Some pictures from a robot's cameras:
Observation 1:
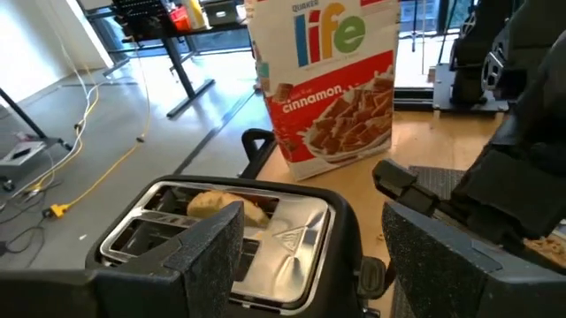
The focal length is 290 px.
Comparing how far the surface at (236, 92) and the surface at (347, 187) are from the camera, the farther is the surface at (236, 92).
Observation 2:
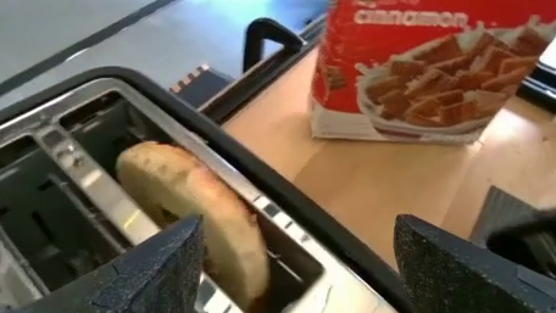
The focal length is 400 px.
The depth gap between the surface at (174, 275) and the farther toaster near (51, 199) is 9.6 centimeters.
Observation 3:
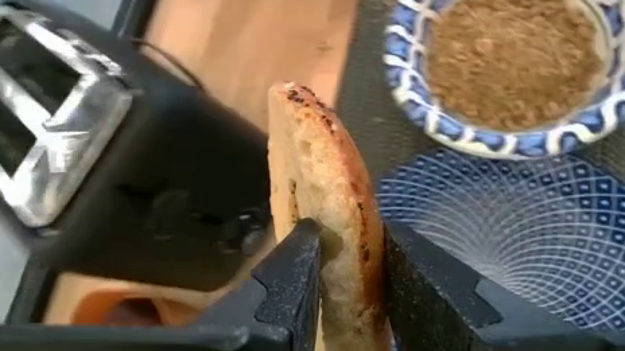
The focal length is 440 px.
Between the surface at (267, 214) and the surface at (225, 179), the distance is 6.4 centimeters.
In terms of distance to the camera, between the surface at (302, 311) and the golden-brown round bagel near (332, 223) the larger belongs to the golden-brown round bagel near (332, 223).
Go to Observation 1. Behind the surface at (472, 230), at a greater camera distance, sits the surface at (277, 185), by 4.9 centimeters.
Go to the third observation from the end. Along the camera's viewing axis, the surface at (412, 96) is 64.2 centimeters out.
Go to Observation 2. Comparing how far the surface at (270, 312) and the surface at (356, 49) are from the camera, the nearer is the surface at (270, 312).
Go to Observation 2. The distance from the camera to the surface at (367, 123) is 42.2 centimeters.
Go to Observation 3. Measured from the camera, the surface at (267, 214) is 36.2 centimeters away.
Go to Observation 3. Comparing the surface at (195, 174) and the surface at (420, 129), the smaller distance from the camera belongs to the surface at (195, 174).
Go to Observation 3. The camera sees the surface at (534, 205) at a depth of 30.2 centimeters.
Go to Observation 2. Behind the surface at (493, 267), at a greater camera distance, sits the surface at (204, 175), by 9.7 centimeters.
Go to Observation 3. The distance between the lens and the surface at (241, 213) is 33.6 centimeters.
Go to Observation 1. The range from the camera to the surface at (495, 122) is 53.7 centimeters.
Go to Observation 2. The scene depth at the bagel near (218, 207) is 16.4 centimeters.
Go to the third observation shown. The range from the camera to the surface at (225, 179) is 31.0 centimeters.
